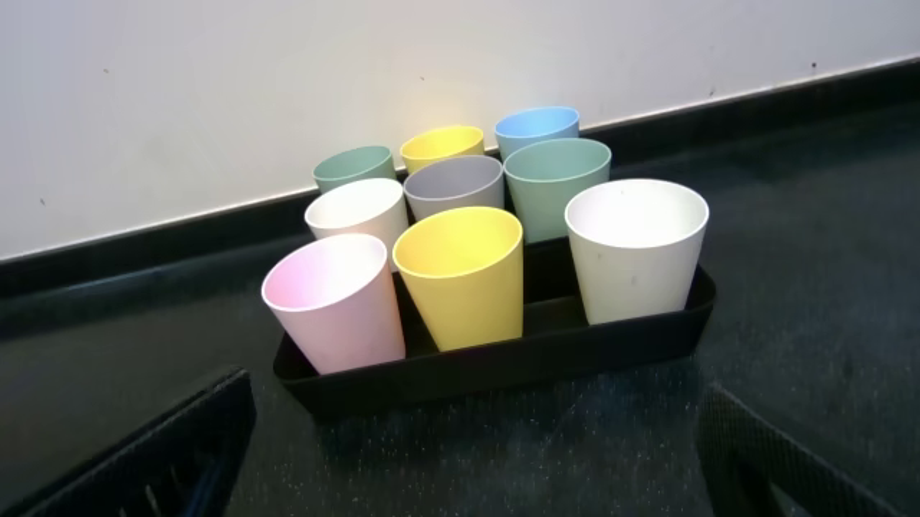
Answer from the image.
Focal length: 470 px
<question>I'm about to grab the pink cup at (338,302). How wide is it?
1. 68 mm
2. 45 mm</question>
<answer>1.</answer>
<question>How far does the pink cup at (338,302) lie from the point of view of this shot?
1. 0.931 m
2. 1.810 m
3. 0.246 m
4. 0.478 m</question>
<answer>3.</answer>
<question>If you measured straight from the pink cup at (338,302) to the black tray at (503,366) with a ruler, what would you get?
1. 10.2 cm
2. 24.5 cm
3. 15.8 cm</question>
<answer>1.</answer>
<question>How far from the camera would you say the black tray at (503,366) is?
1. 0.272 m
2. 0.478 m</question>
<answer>1.</answer>
